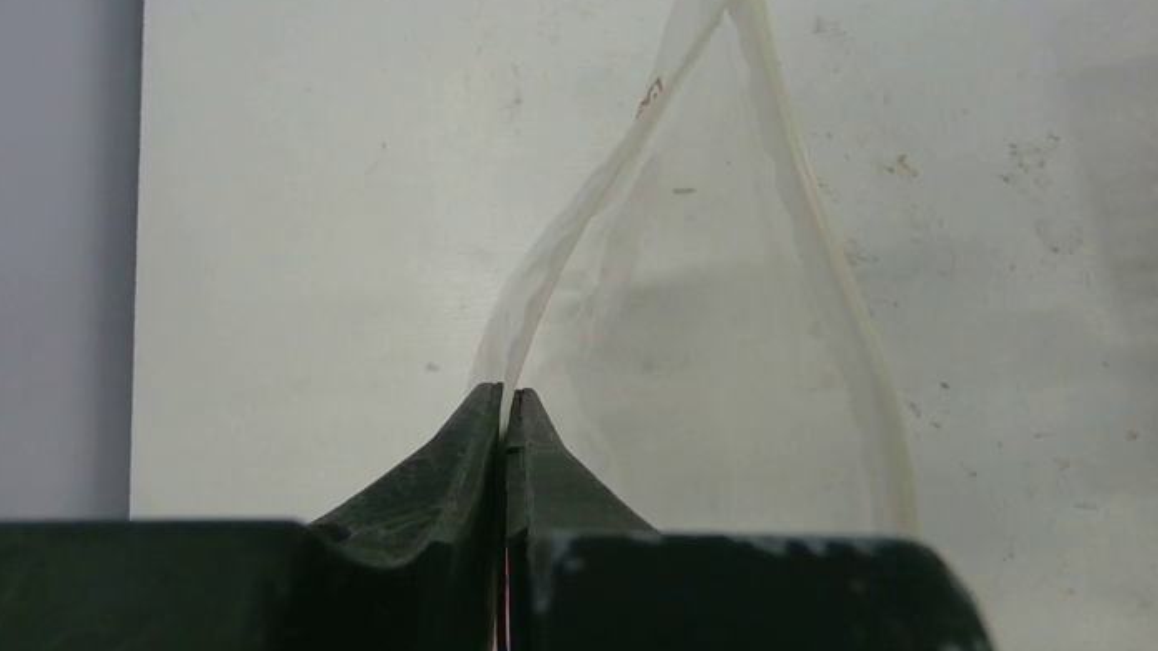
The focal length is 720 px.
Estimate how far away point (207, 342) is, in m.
0.506
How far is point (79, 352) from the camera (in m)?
0.505
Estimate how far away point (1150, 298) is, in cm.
38.5
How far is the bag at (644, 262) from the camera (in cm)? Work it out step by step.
Real size ≈ 20.0 cm
Opposite edges: (501, 295), (826, 221)
Apparent size = √((826 - 501)² + (295 - 221)²) = 333 px
Depth = focal length × real size / apparent size = 720 × 20.0 / 333 = 43.2 cm
